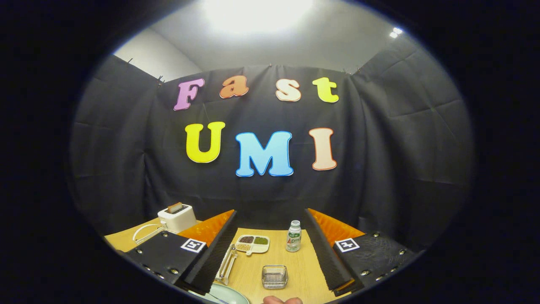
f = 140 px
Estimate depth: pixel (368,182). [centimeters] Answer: about 72.8 cm
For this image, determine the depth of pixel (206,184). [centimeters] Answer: about 81.4 cm
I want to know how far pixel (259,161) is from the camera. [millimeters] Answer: about 826 mm
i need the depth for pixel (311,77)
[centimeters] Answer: about 86.0 cm
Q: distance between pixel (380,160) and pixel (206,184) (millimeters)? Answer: about 1113 mm
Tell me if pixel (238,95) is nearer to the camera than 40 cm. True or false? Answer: false
